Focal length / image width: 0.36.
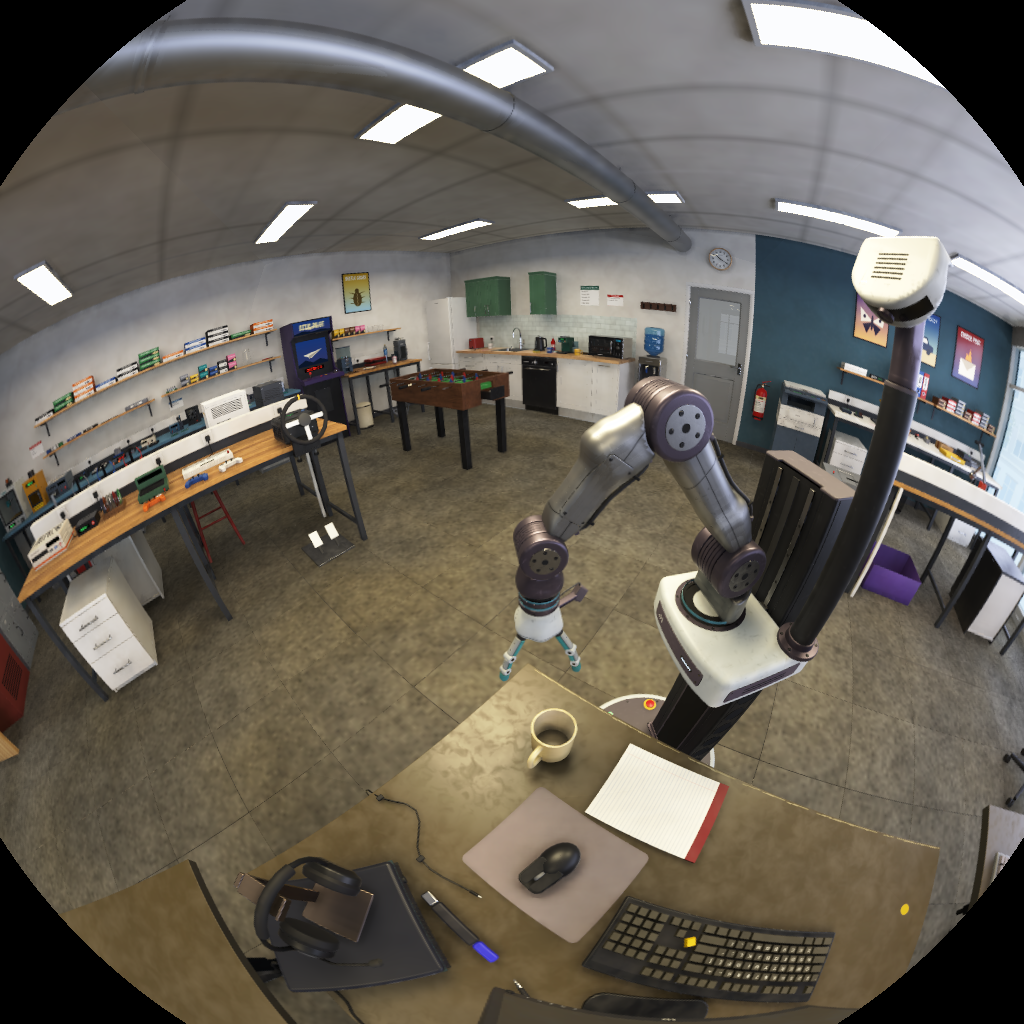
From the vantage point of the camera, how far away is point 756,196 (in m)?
1.766

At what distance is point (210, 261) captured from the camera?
248.8 centimetres

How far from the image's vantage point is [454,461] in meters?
3.785

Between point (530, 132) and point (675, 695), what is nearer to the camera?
point (675, 695)

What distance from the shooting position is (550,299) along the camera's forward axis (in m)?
4.733

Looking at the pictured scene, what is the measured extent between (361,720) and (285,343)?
4687mm

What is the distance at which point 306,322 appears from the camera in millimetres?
3742

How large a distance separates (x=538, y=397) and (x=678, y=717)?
4.873 m

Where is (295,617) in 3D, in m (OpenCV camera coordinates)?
(-1.293, 0.630, 1.859)

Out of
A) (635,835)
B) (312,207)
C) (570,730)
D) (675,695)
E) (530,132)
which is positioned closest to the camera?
(635,835)

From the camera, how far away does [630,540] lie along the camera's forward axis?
97.02 inches

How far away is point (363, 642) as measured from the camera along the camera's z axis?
5.687 ft

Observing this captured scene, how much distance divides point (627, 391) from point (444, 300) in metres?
3.348

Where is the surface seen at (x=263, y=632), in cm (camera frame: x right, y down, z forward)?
(-146.7, 71.1, 173.2)

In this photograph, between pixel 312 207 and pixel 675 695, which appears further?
pixel 312 207

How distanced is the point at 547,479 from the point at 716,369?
2.826 metres

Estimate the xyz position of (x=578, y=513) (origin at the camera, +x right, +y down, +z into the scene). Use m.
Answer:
(0.078, 0.002, 0.425)

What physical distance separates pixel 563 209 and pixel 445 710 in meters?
4.717

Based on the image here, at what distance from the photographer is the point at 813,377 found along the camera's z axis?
3.129 meters

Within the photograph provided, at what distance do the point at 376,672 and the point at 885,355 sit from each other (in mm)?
5676

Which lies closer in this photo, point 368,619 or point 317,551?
point 368,619

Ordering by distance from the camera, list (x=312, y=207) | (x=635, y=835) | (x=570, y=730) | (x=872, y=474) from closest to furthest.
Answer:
1. (x=872, y=474)
2. (x=635, y=835)
3. (x=570, y=730)
4. (x=312, y=207)

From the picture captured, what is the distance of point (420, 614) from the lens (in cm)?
192.2
